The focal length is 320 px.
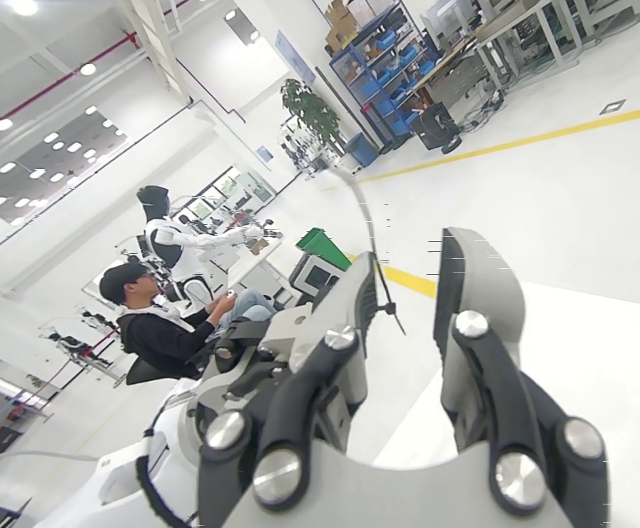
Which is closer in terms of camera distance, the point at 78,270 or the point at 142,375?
the point at 142,375

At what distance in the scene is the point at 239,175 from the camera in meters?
6.631

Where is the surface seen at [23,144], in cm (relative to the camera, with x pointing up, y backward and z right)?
(186.9, -619.5, -435.5)

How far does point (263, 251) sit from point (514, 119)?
2.602m

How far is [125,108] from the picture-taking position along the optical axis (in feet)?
21.507

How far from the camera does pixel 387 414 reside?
4.586ft

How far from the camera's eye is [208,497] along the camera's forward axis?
69 mm

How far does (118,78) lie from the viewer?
6.522 metres

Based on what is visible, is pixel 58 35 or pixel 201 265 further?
pixel 58 35

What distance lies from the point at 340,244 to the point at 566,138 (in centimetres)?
236.8

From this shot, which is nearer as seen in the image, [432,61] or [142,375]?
[142,375]

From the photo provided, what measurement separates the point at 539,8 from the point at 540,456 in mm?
3990

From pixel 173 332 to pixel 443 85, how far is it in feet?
12.924

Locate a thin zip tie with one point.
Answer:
[369, 225]

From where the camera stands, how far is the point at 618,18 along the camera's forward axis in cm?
232.9

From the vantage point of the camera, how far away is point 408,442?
17.51 inches

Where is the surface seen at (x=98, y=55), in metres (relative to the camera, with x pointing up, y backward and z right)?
(3.545, -6.406, -3.547)

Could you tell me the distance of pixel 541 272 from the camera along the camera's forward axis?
1.281 meters
